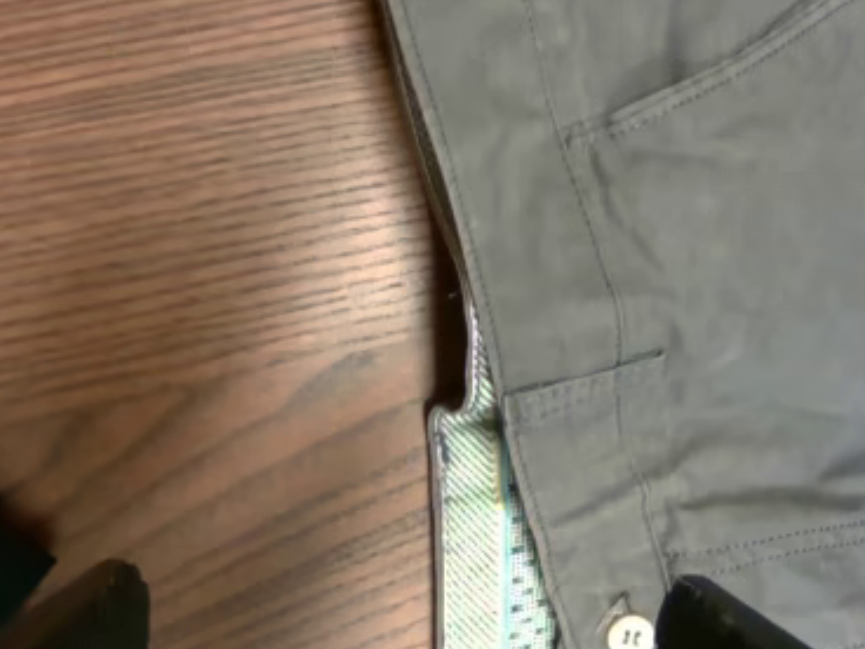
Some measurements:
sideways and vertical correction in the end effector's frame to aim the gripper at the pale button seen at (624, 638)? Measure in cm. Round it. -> right by 7 centimetres, down by 13 centimetres
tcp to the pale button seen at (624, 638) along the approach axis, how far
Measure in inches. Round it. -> 4 inches
